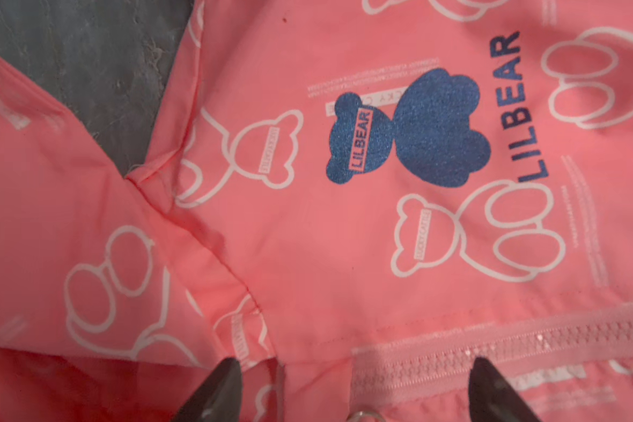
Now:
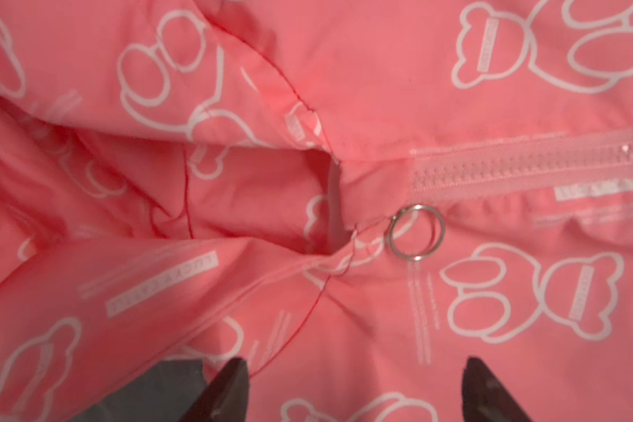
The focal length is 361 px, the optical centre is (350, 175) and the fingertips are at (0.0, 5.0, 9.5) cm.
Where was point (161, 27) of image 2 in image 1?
[110, 244]
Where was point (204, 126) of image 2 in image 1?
[148, 350]
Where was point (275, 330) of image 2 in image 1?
out of view
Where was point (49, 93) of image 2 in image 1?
out of view
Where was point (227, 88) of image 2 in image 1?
[171, 312]
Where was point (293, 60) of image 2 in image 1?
[241, 256]
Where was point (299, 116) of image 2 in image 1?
[244, 320]
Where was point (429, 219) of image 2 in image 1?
[372, 421]
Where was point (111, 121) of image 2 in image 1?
[56, 346]
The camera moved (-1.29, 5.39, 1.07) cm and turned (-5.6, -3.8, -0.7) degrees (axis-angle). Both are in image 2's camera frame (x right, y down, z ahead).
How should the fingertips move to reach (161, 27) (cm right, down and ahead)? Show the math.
Match in image 1: (110, 244)
Lens distortion: small, but non-square pixels can throw off triangulation
Depth ≈ 12.8 cm
Right of the camera ≈ -6.7 cm
Down from the camera ≈ -4.9 cm
From the fingertips = (right, down, depth) - fingertips = (-6.7, -4.9, 12.8) - (0.0, 5.0, 9.5) = (-6.7, -9.9, 3.3) cm
Between the fingers? no
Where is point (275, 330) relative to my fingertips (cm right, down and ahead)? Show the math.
Match in image 1: out of view, so can't triangulate
Depth ≈ 13.6 cm
Right of the camera ≈ -2.8 cm
Down from the camera ≈ 5.5 cm
From the fingertips = (right, down, depth) - fingertips = (-2.8, 5.5, 13.6) - (0.0, 5.0, 9.5) = (-2.8, 0.5, 4.1) cm
Between the fingers? no
